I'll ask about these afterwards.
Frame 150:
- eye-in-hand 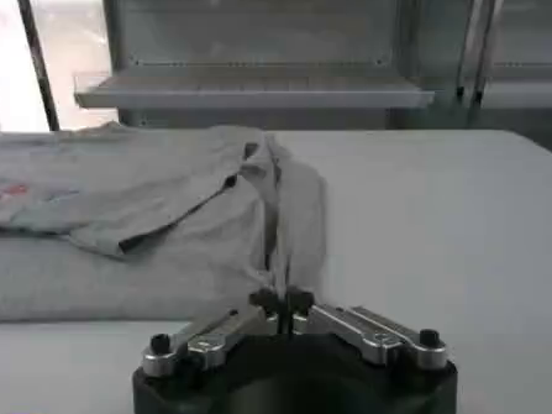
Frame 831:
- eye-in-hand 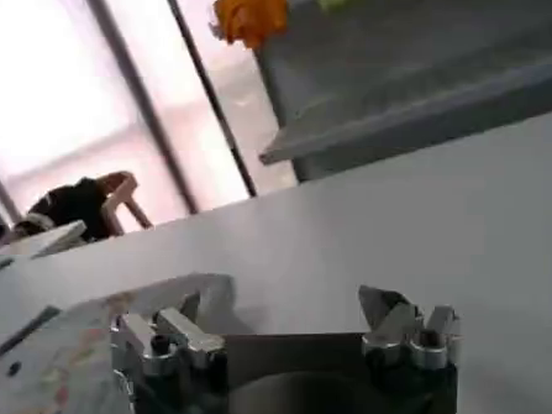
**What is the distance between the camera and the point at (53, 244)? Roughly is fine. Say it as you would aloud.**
ninety-two centimetres

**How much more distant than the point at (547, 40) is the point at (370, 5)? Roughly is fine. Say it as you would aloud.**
twenty centimetres

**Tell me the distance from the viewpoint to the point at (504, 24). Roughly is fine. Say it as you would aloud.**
one hundred twenty-one centimetres

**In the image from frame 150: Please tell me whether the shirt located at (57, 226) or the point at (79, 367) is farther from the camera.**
the shirt located at (57, 226)

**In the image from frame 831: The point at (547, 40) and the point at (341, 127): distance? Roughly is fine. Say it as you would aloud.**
fifty-eight centimetres

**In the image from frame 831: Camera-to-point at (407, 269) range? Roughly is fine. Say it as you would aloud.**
thirty-one centimetres

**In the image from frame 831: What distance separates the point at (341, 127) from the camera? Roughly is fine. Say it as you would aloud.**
one hundred ten centimetres

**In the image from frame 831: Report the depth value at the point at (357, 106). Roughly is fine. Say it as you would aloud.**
one hundred twenty-four centimetres

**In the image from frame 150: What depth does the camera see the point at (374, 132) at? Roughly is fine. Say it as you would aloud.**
fifty-two centimetres

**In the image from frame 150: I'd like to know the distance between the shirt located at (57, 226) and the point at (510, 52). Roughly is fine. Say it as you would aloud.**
one hundred forty-six centimetres

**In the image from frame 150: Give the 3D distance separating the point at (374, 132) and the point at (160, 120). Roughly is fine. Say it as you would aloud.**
one hundred four centimetres

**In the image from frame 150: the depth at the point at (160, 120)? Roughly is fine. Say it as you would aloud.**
one hundred forty centimetres

